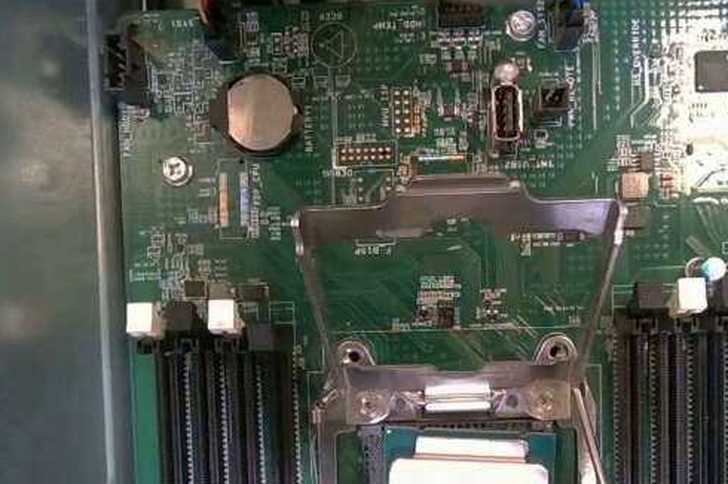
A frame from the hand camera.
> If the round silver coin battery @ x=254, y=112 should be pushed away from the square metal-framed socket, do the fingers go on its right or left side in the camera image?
Right
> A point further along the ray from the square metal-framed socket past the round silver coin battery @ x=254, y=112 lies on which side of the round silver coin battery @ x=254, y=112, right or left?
Left
